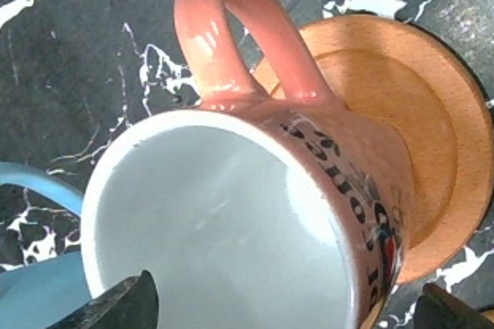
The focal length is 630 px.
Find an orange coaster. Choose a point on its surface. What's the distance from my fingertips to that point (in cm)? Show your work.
Where the fingertips would meet: pixel (282, 296), depth ≈ 14.9 cm
Orange coaster: pixel (388, 69), depth ≈ 19.0 cm
Forward = object depth - fingertip depth = 19.0 - 14.9 = 4.1 cm
Right of the fingertips ≈ 3.2 cm
Down from the fingertips ≈ -6.4 cm
Straight-line distance = √(forward² + right² + down²) = √(4.1² + 3.2² + (-6.4)²) = 8.2 cm
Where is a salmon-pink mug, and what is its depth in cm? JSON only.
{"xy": [261, 205], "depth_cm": 16.6}
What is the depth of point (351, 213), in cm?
11.7
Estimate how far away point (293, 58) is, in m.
0.14
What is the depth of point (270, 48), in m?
0.14
